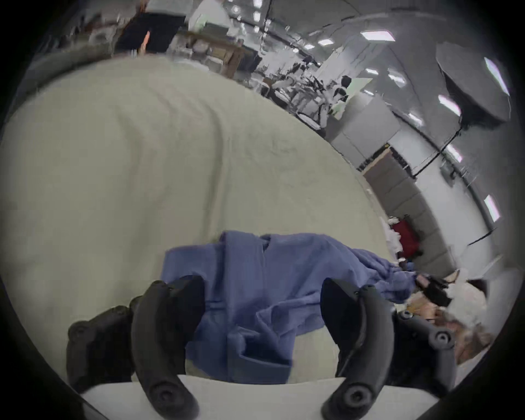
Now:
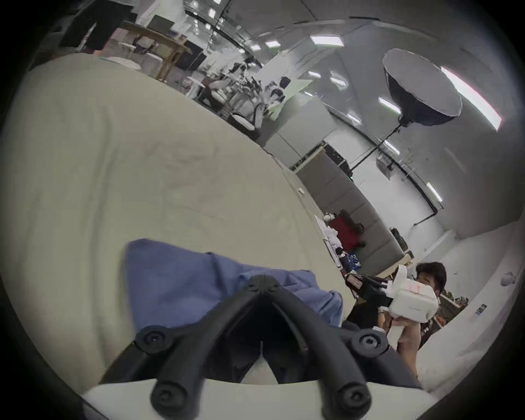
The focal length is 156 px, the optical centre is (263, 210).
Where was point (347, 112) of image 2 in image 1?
[409, 112]
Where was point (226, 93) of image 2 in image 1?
[288, 93]
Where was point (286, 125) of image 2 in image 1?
[351, 125]
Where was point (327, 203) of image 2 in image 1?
[392, 206]
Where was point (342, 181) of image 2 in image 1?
[407, 186]
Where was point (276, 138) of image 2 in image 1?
[341, 138]
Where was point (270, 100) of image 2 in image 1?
[334, 100]
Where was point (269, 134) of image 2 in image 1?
[335, 133]
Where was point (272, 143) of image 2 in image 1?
[338, 143]
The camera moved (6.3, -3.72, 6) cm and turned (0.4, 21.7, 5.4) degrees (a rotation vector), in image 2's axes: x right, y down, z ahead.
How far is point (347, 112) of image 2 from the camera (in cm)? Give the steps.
Same point in image 1: (409, 112)
Lens distortion: too large to triangulate
Depth ~ 659.6 cm
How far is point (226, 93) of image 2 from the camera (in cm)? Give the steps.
Same point in image 1: (288, 93)
Lens distortion: too large to triangulate
Depth ~ 297.9 cm
